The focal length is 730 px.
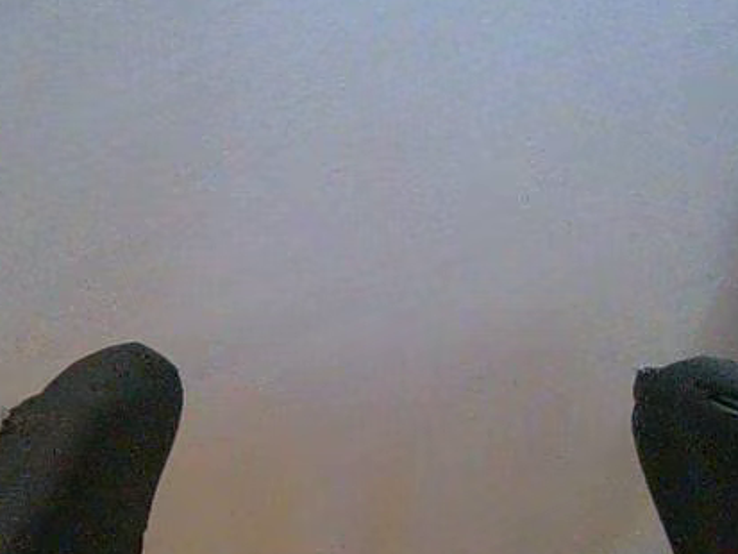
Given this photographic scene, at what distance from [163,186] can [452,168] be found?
4.17 inches

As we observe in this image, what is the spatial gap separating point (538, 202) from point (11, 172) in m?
0.195

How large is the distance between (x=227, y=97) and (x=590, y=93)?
0.461ft

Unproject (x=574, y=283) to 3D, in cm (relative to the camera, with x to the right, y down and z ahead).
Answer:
(9.4, 0.4, 34.0)

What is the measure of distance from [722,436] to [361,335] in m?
0.222

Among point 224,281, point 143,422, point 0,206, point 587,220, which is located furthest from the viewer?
point 587,220

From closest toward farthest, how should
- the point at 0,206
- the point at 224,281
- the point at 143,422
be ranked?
the point at 143,422, the point at 0,206, the point at 224,281

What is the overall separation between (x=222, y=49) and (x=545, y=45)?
0.379ft

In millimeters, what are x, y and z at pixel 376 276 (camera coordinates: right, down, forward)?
(3, 0, 285)

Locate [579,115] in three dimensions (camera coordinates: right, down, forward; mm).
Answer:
(80, -61, 289)

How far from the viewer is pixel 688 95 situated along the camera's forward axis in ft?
1.010

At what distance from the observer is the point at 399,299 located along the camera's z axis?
297 millimetres

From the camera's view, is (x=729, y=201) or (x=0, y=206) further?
(x=729, y=201)

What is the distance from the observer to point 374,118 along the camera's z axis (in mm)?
249

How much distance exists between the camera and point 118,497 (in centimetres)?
7.5

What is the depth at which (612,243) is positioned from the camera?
0.337 metres

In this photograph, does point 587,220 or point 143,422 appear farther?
point 587,220

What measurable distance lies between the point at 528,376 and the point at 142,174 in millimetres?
216

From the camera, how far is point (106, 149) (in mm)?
214

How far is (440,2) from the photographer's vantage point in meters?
0.239

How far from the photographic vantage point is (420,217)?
280 mm

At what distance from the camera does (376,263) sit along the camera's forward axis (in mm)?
282

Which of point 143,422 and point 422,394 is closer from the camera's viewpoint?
point 143,422
